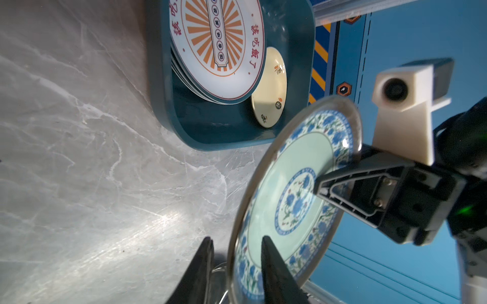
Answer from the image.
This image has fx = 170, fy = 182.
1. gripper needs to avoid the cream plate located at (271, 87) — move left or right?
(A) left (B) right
A
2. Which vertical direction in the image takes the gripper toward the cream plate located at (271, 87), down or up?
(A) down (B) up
B
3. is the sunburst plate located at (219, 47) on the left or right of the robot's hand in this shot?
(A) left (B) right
A
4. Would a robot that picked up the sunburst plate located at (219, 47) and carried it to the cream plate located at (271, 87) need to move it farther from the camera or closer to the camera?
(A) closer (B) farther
B
